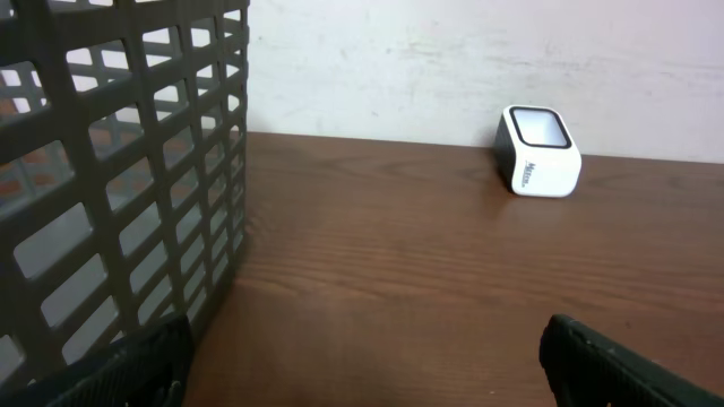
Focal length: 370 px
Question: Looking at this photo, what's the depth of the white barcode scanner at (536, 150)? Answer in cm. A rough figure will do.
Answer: 47

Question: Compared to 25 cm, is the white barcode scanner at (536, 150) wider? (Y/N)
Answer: N

